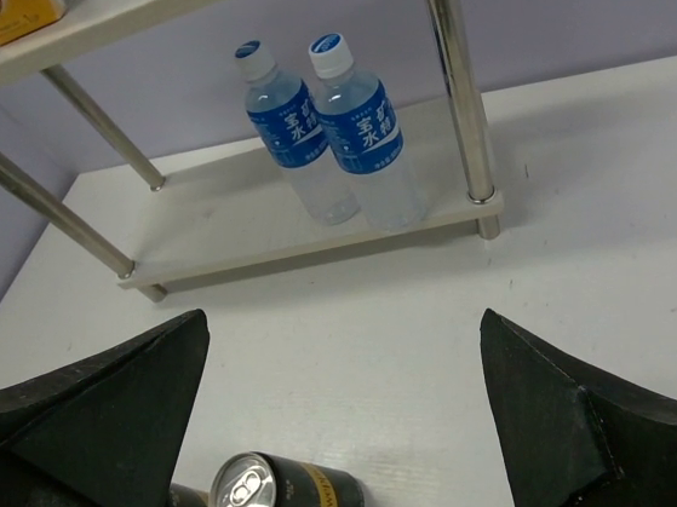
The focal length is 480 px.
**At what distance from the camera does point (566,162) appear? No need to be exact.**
56cm.

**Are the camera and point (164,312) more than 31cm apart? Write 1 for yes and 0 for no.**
1

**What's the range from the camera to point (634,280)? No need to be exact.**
45cm.

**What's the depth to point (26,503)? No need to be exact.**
7cm.

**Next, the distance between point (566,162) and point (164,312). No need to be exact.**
55cm.

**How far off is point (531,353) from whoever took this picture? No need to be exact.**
10cm.

